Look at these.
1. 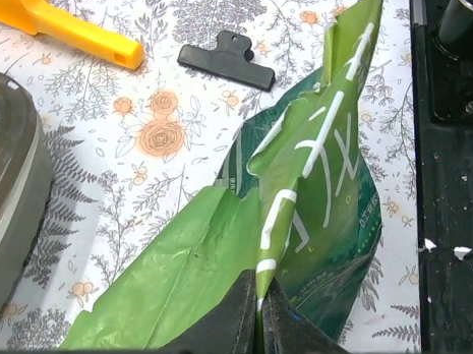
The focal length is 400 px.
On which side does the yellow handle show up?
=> left
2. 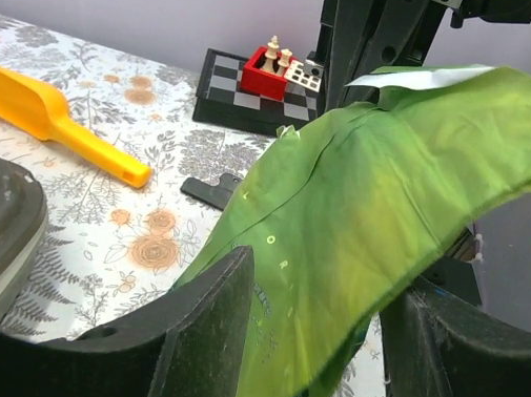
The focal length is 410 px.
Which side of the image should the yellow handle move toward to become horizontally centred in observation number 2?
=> right
